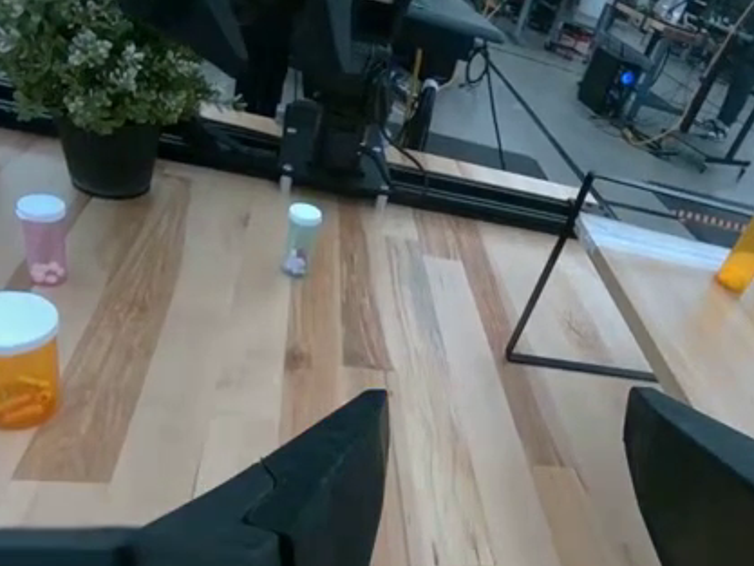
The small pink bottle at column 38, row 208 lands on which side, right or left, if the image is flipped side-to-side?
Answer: Right
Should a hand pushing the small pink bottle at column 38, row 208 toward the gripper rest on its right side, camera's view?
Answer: No
